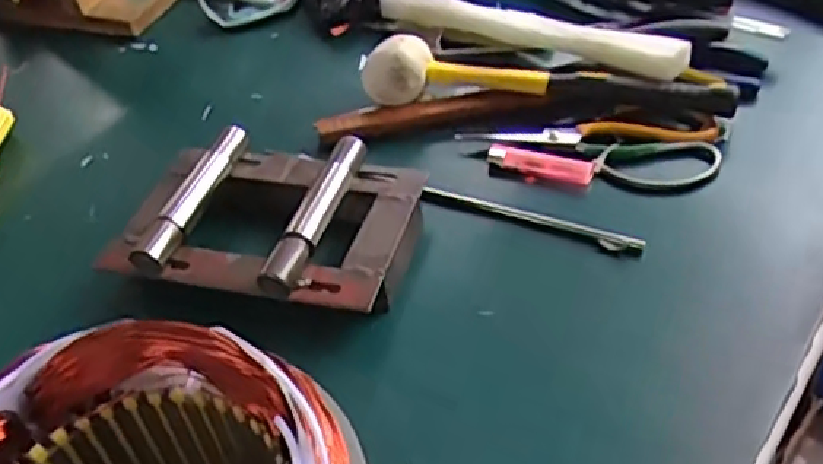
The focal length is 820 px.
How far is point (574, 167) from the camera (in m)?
0.593
